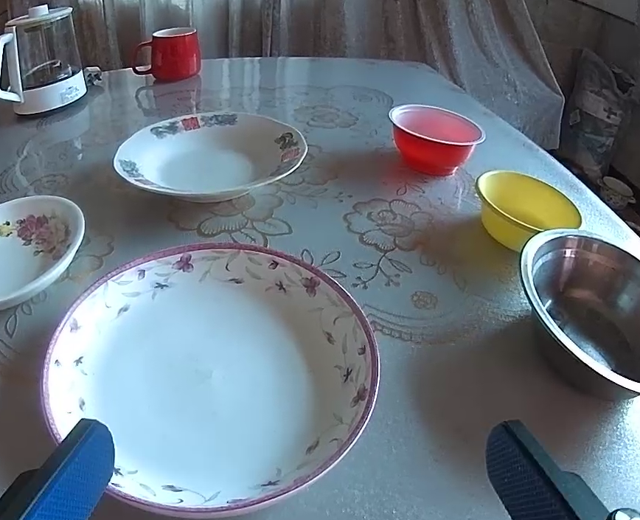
Q: does the camera sit more than 300 cm from the surface at column 88, row 37
A: Yes
B: No
A: B: No
Q: Compute the depth of the surface at column 283, row 372 in camera coordinates.
A: 12.7 cm
B: 60.4 cm
C: 27.7 cm
A: C: 27.7 cm
Q: Compute the depth of the surface at column 92, row 424 in camera coordinates.
A: 15.7 cm
B: 9.6 cm
A: B: 9.6 cm
Q: Quick one: depth of the surface at column 405, row 201?
A: 46.0 cm
B: 22.4 cm
A: A: 46.0 cm
Q: How far does the surface at column 492, row 137 lie from the point of view of this shot?
A: 63.3 cm
B: 42.6 cm
C: 19.3 cm
D: 28.7 cm
A: A: 63.3 cm
Q: How far would I have to move to get from the surface at column 88, row 37 to the surface at column 283, row 372 in a straight line?
A: 190.1 cm
B: 98.5 cm
A: A: 190.1 cm
Q: Which of the surface at column 337, row 155 and the surface at column 544, row 125 is the camera farther from?
A: the surface at column 337, row 155
B: the surface at column 544, row 125
A: B: the surface at column 544, row 125
